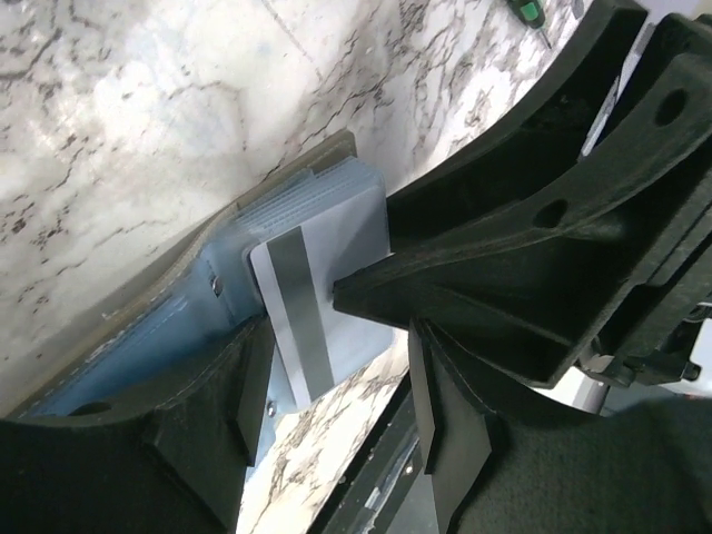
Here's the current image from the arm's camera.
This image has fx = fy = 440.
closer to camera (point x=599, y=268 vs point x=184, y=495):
point x=184, y=495
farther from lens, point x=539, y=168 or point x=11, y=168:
point x=539, y=168
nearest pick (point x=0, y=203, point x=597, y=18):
point x=0, y=203
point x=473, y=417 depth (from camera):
73 mm
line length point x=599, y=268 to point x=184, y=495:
117 mm
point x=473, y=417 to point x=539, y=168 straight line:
113 mm
